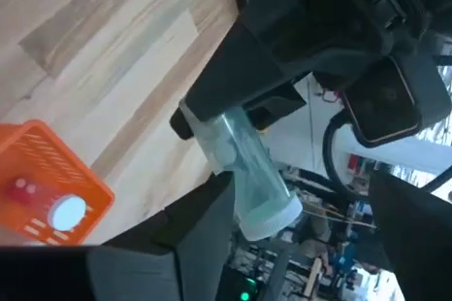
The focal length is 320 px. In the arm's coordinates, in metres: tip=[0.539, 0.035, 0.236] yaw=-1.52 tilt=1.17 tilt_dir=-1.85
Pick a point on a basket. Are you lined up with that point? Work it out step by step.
Basket: pixel (46, 156)
Spot straight below the gripper: (234, 160)
Error right in the picture ≈ 0.020 m (as if seen from straight overhead; perspective puts the point's pixel left of the landing spot)
Error up in the picture ≈ -0.087 m
Picture right, in the arm's axes = (cos(yaw), sin(yaw)) = (cos(-1.52), sin(-1.52)) = (0.051, -0.999)
Picture up, in the arm's axes = (-sin(yaw), cos(yaw)) = (0.999, 0.051)
Move = error right · picture right + error up · picture up = 0.020 · (0.051, -0.999) + (-0.087) · (0.999, 0.051) = (-0.086, -0.024) m
New position = tip + move = (0.539, 0.035) + (-0.086, -0.024) = (0.453, 0.011) m
Distance to move = √((-0.086)² + (-0.024)²) = 0.089 m
Lined up (within 0.02 m)? 0.089 ≥ 0.02, so no
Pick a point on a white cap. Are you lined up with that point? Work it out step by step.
White cap: pixel (68, 212)
Spot straight below the gripper: (234, 160)
Error right in the picture ≈ 0.000 m
Error up in the picture ≈ -0.115 m
Picture right, in the arm's axes = (cos(yaw), sin(yaw)) = (cos(-1.52), sin(-1.52)) = (0.051, -0.999)
Picture up, in the arm's axes = (-sin(yaw), cos(yaw)) = (0.999, 0.051)
Move = error right · picture right + error up · picture up = 0.000 · (0.051, -0.999) + (-0.115) · (0.999, 0.051) = (-0.115, -0.006) m
New position = tip + move = (0.539, 0.035) + (-0.115, -0.006) = (0.424, 0.029) m
Distance to move = √((-0.115)² + (-0.006)²) = 0.115 m
Lined up (within 0.02 m)? 0.115 ≥ 0.02, so no
